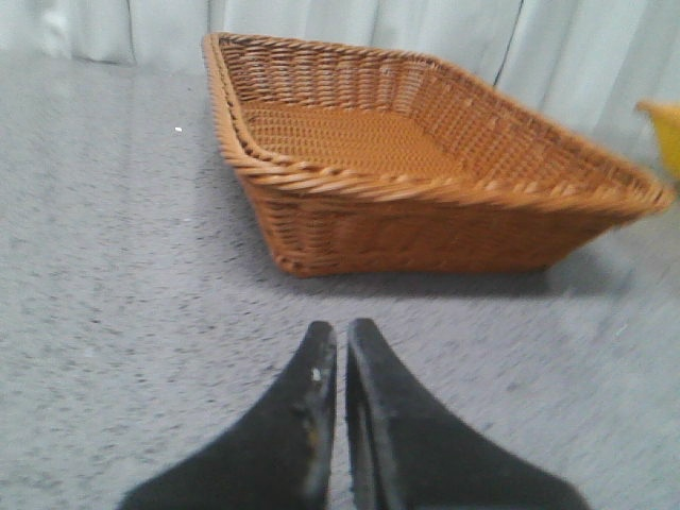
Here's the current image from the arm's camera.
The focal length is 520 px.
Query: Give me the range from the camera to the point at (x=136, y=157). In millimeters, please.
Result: 366
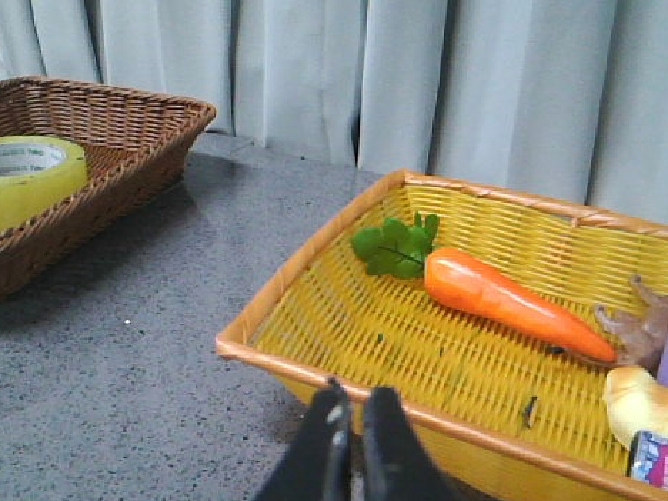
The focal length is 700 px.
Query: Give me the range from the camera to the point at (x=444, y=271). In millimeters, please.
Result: 501
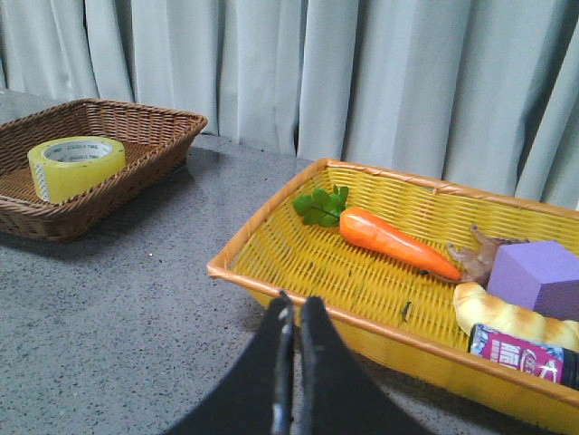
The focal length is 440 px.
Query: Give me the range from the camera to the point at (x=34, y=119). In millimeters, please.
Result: 657
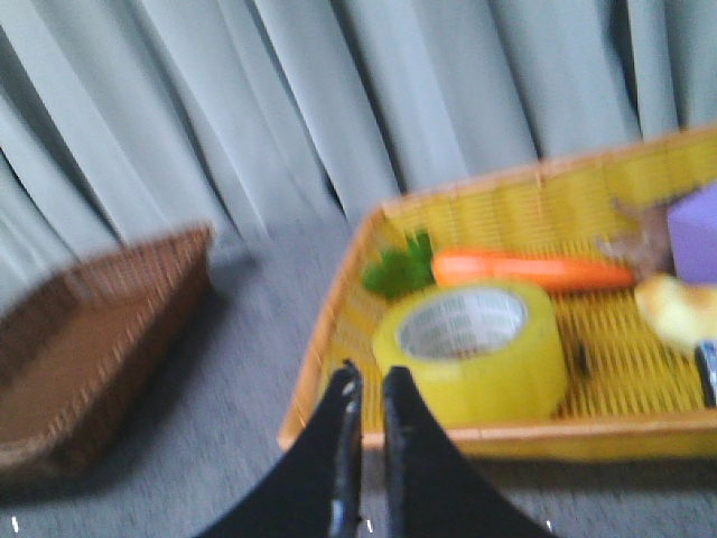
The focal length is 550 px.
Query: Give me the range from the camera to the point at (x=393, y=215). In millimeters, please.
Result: 514
